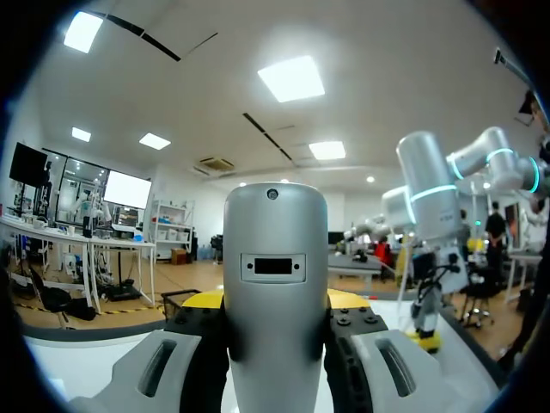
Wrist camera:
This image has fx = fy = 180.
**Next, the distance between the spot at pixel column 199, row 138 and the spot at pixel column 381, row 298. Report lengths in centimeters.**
355.7 centimeters

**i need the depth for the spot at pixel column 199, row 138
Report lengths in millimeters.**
3024 millimeters

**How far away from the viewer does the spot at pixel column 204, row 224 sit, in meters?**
5.137 meters

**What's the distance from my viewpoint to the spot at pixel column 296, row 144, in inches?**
125.7 inches

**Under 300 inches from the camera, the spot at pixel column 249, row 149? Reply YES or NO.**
YES

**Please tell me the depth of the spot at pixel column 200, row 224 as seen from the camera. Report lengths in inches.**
197.7 inches

